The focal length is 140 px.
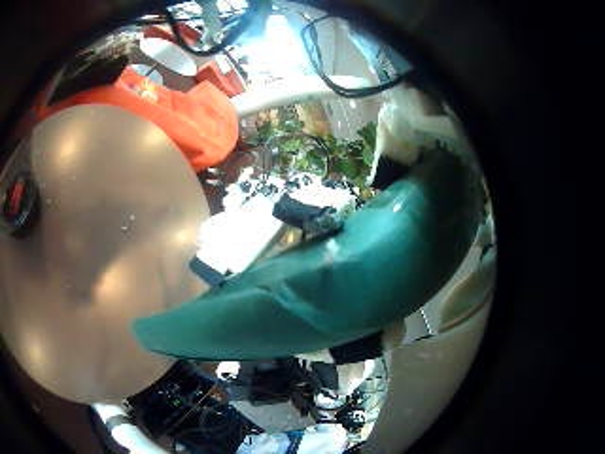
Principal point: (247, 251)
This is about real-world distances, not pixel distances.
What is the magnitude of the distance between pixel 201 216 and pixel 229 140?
5.279ft

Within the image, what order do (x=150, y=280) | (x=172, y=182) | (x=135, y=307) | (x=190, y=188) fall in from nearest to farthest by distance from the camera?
(x=135, y=307) → (x=150, y=280) → (x=172, y=182) → (x=190, y=188)

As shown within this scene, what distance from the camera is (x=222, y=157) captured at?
4.597 feet

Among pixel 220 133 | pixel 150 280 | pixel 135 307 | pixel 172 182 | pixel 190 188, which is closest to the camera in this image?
pixel 135 307

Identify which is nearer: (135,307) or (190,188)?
(135,307)

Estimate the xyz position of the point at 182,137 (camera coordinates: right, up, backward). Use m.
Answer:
(-0.356, 0.652, -0.617)

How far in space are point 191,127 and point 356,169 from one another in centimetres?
148.9

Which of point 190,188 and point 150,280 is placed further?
point 190,188

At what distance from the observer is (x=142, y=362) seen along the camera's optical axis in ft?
0.947

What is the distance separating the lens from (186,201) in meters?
0.520

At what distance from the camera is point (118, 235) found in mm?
292

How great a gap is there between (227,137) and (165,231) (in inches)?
69.60

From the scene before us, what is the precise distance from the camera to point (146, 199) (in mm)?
369

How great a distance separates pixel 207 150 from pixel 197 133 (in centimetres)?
48.3

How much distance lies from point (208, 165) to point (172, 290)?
132.1cm

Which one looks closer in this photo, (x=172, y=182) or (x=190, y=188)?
(x=172, y=182)

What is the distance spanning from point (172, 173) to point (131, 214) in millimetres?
238

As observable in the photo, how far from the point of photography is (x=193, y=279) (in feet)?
1.762

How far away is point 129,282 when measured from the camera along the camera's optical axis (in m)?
0.313

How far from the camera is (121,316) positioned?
27.5cm

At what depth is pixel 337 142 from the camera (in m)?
1.166

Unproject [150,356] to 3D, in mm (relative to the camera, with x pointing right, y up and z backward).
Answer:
(-293, -323, -317)

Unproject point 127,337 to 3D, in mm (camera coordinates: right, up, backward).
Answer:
(-321, -234, -273)
